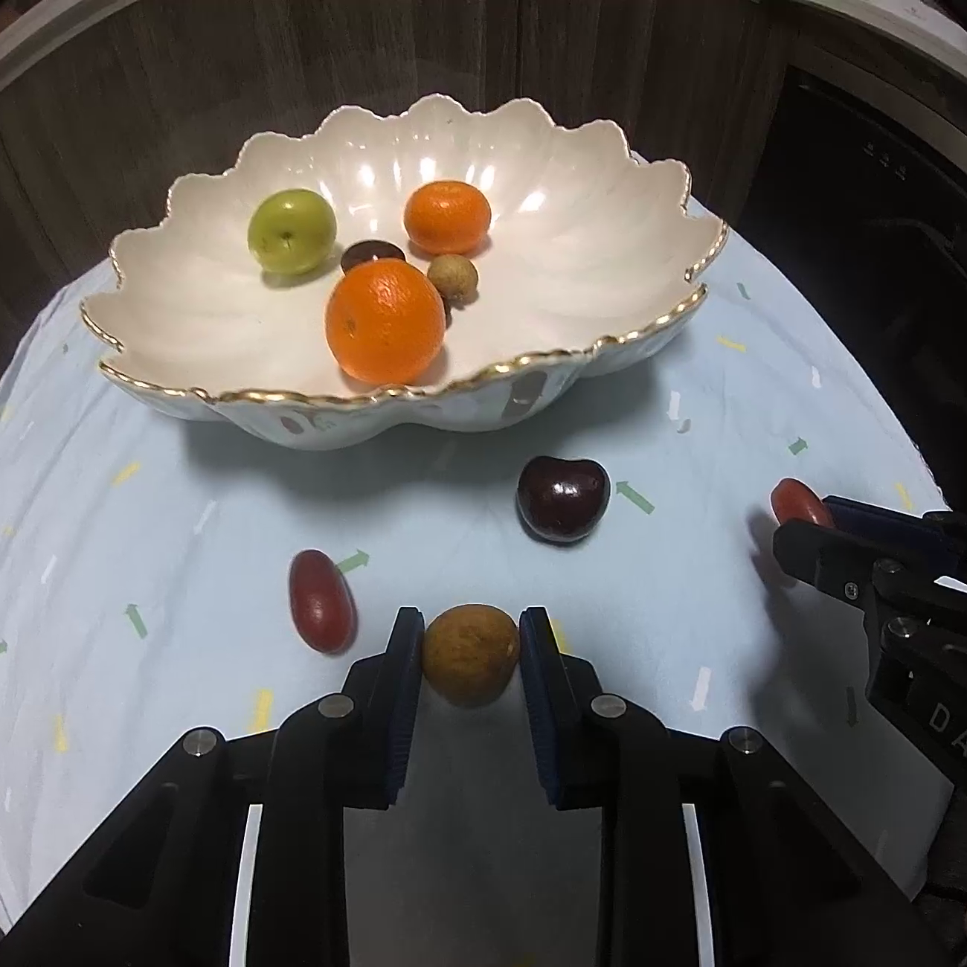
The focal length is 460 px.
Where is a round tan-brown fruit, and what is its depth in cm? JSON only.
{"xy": [471, 655], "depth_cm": 10.9}
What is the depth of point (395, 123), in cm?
22.6
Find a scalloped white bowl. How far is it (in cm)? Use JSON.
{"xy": [625, 246], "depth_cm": 19.2}
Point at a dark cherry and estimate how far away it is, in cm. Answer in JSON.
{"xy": [562, 499], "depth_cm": 13.8}
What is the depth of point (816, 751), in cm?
10.8
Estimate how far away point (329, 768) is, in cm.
6.2
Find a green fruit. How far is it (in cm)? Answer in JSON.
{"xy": [291, 231], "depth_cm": 18.4}
